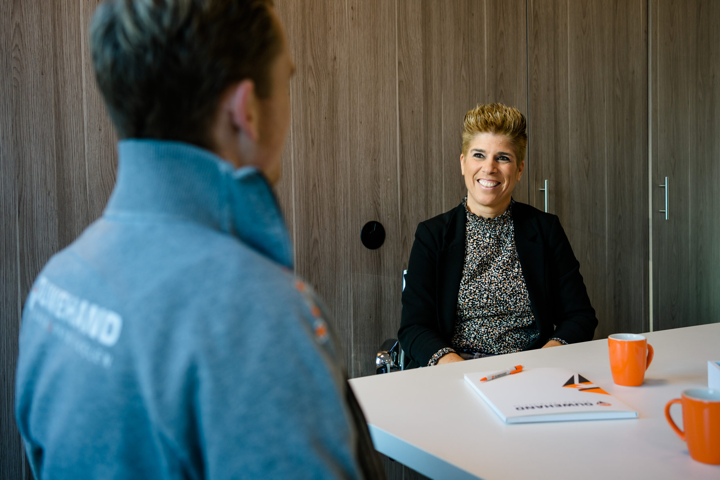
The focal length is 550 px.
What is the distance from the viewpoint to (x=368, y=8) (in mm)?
2248

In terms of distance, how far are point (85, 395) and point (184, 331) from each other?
0.12m

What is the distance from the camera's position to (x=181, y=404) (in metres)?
0.40

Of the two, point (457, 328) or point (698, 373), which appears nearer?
point (698, 373)

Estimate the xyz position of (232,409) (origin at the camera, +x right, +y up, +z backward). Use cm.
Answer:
(-9, -12, -39)

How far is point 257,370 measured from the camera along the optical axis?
15.4 inches

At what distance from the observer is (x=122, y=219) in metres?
0.47

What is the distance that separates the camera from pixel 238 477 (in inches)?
15.6

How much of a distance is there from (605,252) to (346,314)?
1515 millimetres

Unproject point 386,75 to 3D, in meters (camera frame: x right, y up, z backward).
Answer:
(0.11, 0.69, -2.29)

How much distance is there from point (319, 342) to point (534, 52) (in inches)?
101

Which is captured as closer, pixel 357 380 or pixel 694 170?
pixel 357 380

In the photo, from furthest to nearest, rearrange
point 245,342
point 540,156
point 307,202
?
point 540,156, point 307,202, point 245,342

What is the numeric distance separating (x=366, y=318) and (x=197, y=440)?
6.20ft

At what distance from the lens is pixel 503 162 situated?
1902 millimetres

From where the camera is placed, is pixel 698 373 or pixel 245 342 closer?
pixel 245 342

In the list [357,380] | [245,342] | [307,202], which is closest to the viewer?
[245,342]

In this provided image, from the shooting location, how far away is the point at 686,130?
318 cm

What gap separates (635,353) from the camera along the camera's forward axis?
105 cm

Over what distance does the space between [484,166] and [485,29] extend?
958 mm

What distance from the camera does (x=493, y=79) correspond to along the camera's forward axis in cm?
253

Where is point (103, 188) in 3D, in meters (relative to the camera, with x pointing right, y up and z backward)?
(-0.85, 0.17, -1.80)

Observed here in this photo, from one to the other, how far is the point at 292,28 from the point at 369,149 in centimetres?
55
